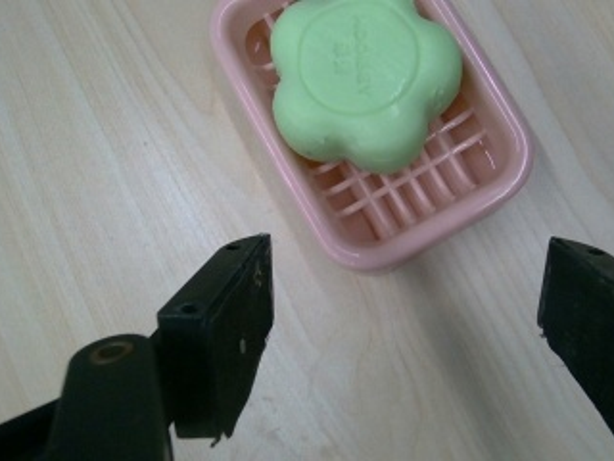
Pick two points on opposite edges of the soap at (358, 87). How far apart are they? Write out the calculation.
Physical span ≈ 6.0 cm
Edge pixels: (277, 87), (459, 87)
Span in the image = 459 - 277 = 182 px
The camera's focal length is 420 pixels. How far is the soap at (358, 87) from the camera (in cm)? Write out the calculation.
Depth = focal length · physical span / span in the image = 420 · 6.0 / 182 = 13.8 cm
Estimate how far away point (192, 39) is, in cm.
19.4
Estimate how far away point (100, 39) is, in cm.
19.8
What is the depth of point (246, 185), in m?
0.185
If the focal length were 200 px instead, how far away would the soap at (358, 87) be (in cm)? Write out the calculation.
Depth = focal length · physical span / span in the image = 200 · 6.0 / 182 = 6.6 cm
